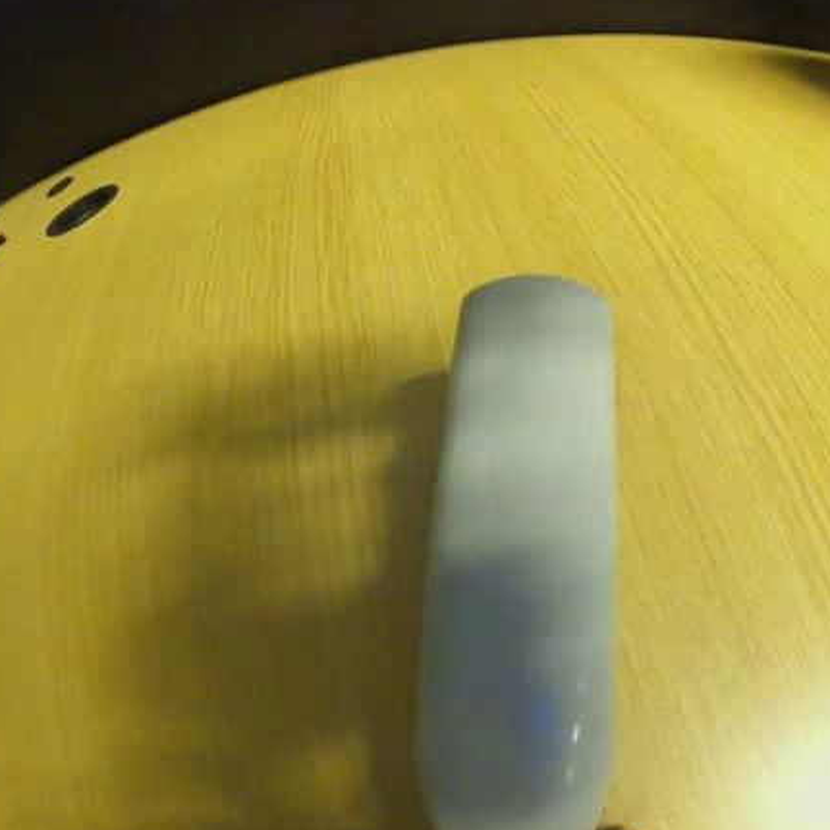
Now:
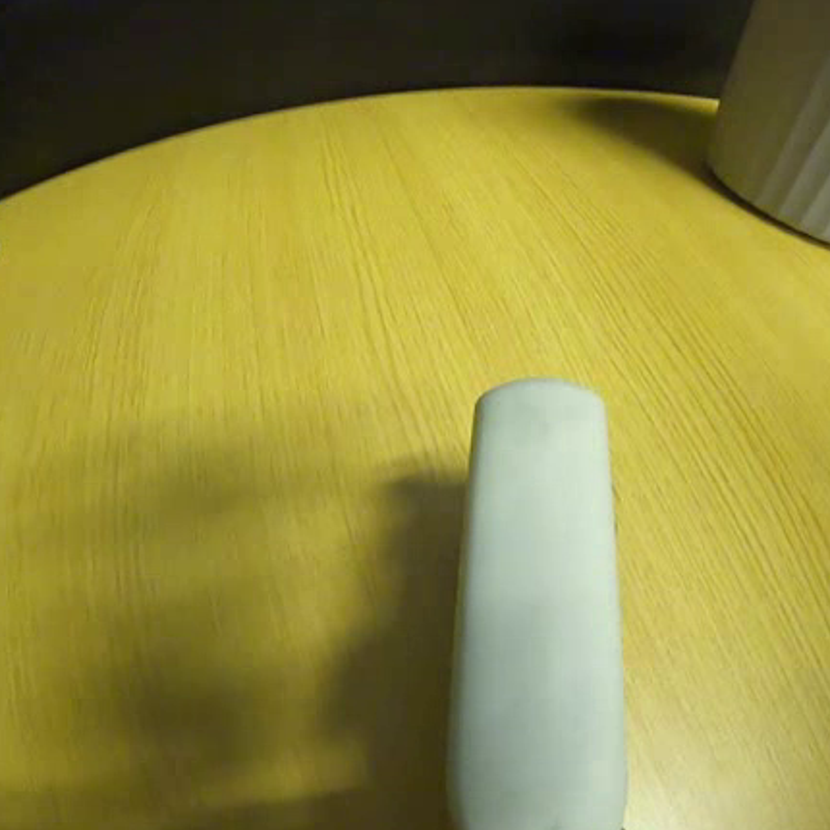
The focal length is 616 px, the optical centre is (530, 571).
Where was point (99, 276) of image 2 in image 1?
[276, 221]
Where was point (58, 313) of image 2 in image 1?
[226, 266]
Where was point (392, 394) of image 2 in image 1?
[755, 391]
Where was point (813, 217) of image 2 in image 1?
out of view
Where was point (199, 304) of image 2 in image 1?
[443, 254]
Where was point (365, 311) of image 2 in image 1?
[682, 278]
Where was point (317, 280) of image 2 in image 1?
[602, 234]
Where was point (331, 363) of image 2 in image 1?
[662, 343]
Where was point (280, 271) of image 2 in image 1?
[546, 218]
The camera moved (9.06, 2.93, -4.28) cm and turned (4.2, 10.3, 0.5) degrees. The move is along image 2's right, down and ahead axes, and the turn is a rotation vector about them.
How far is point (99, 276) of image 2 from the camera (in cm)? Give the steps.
In image 1: (276, 221)
Lens distortion: too large to triangulate
Depth by eye ≈ 24.4 cm
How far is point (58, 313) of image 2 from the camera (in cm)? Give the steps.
In image 1: (226, 266)
Lens distortion: too large to triangulate
Depth by eye ≈ 23.1 cm
